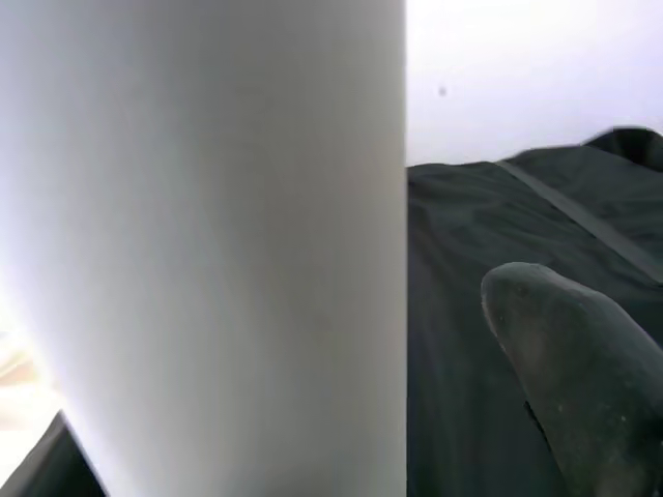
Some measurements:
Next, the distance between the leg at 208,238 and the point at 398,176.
3.6 centimetres.
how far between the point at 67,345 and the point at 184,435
2.1 centimetres.
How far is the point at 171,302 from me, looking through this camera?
5.4 centimetres.
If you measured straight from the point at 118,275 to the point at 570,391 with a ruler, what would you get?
7.0 centimetres.
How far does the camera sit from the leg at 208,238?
5.3 centimetres.
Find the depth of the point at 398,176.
7.3 centimetres.
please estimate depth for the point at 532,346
7.6 centimetres.
